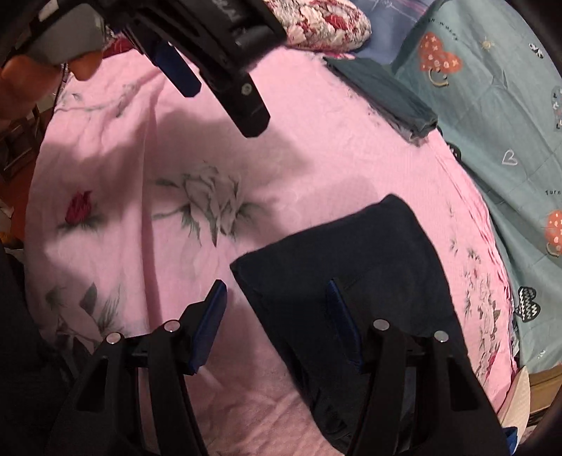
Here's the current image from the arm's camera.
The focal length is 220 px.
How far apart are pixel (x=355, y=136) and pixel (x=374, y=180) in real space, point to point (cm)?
I get 8.1 centimetres.

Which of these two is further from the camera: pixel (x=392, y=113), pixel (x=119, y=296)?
Pixel (x=392, y=113) is farther.

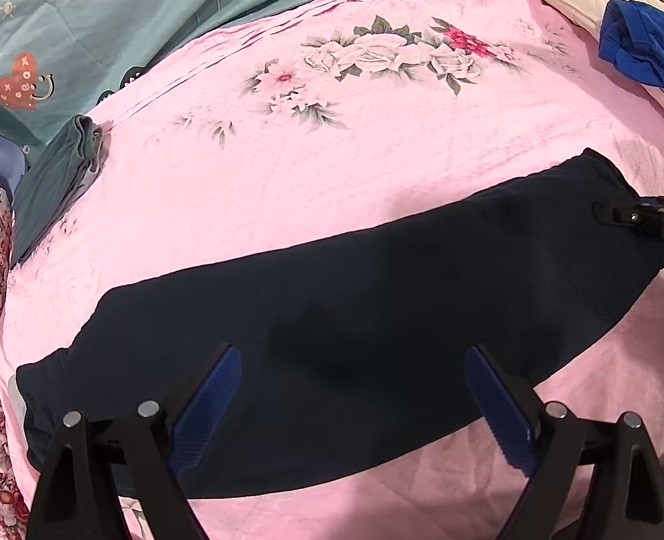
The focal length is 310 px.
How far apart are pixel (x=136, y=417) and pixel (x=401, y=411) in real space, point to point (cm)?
I get 13.6 centimetres.

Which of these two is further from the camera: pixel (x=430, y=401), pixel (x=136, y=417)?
Pixel (x=430, y=401) is farther.

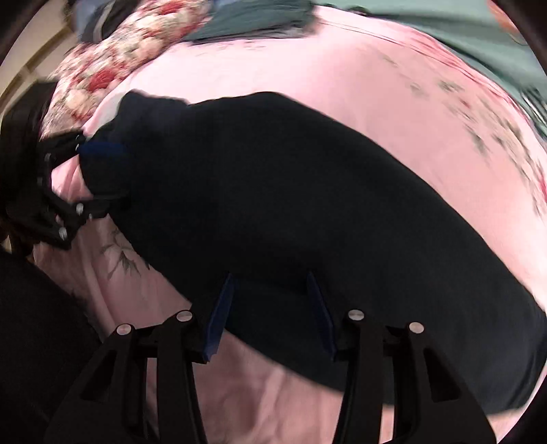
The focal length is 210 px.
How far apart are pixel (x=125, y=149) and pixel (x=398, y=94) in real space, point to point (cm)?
I get 33.6 centimetres.

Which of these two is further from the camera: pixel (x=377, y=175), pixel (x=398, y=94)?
Pixel (x=398, y=94) is farther.

